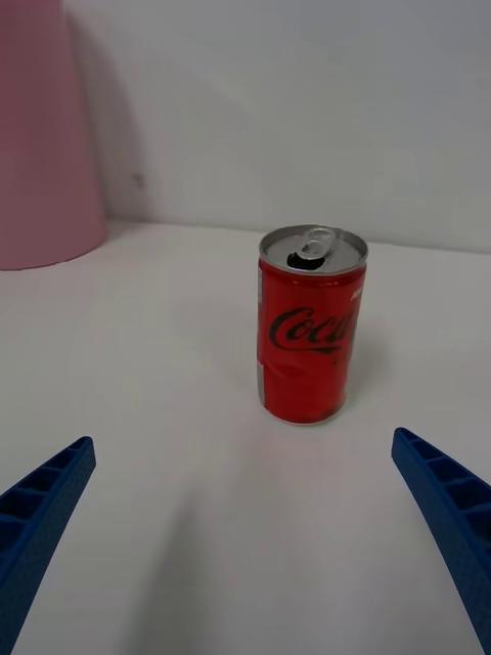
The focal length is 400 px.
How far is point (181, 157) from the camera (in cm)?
44.1
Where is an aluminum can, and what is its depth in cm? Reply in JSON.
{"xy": [309, 299], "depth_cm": 18.2}
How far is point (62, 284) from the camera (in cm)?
37.3
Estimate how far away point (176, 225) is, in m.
0.481
